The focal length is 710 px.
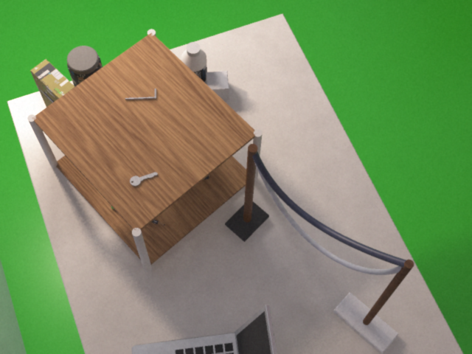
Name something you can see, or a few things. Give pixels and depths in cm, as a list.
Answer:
- key (139, 179): 129.8 cm

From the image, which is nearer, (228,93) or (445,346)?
(445,346)

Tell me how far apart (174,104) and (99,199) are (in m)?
0.282

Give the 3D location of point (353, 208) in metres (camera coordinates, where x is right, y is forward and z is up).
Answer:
(0.250, 1.505, -0.066)

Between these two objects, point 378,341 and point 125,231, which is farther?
point 125,231

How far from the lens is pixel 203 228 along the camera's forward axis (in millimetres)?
1481

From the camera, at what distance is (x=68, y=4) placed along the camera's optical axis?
275.4 centimetres

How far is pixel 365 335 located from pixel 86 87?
725mm

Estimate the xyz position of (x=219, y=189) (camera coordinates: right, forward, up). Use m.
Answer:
(-0.035, 1.510, -0.027)

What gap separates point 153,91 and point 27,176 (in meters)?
1.203

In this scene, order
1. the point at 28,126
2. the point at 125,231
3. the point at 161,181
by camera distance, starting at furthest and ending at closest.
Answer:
the point at 28,126, the point at 125,231, the point at 161,181

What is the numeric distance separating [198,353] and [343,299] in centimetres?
30.4

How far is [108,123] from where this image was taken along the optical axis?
1351mm

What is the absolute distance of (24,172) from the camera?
244.5cm

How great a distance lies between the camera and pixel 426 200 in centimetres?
242.1

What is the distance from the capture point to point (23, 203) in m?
2.395

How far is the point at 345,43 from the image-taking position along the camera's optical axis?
269.4 centimetres

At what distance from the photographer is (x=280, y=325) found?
1396mm
